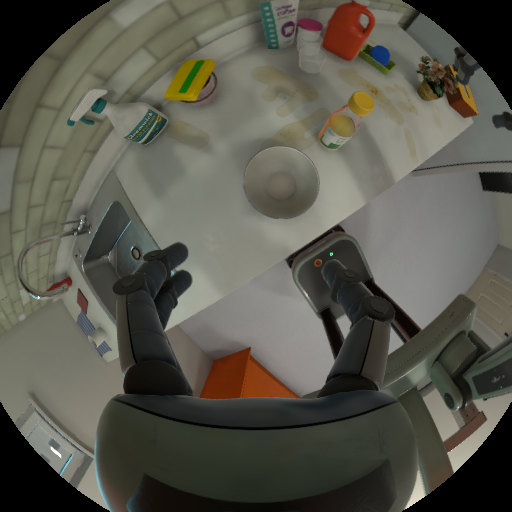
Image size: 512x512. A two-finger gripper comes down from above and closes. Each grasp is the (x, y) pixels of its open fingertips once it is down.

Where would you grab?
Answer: [[339, 99], [368, 123]]

